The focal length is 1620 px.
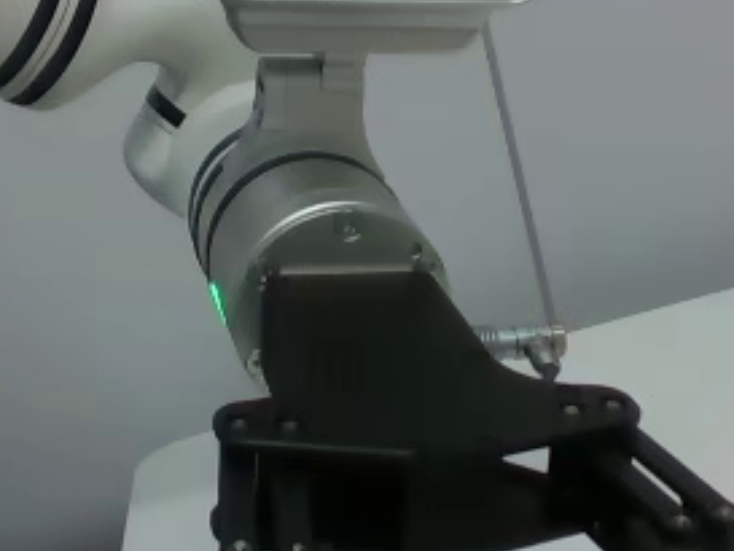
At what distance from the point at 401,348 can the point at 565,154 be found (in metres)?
0.488

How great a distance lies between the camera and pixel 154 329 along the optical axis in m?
0.863

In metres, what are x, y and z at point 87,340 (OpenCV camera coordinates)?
(-0.148, 0.034, 0.862)

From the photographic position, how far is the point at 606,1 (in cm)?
85.0

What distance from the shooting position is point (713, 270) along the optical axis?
89.3 centimetres

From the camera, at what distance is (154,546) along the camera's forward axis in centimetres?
72.2

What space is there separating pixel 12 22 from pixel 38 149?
12.69 inches

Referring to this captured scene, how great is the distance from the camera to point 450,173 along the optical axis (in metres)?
0.870

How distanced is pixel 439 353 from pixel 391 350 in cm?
1.2

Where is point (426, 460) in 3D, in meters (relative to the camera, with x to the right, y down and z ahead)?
(0.014, 0.043, 0.379)

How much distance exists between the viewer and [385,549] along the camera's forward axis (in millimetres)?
391

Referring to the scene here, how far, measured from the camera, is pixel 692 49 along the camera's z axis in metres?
0.859

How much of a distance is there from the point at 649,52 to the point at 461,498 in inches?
20.32

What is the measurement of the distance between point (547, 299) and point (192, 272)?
19.5 centimetres

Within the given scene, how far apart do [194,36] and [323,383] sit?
20.3 cm

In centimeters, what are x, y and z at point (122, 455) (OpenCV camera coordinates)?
(-13.2, 9.7, 88.1)

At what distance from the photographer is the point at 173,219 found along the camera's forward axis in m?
0.849

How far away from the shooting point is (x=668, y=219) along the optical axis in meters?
0.883
